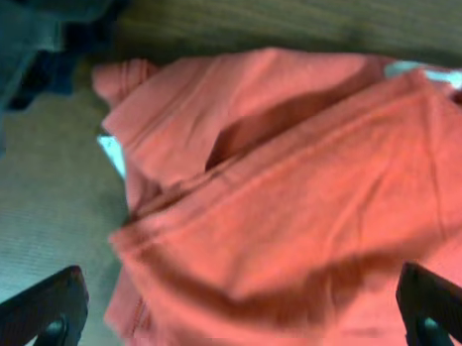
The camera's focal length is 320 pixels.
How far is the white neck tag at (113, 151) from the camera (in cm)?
17.6
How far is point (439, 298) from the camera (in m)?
0.076
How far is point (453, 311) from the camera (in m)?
0.071
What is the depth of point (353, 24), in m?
0.183
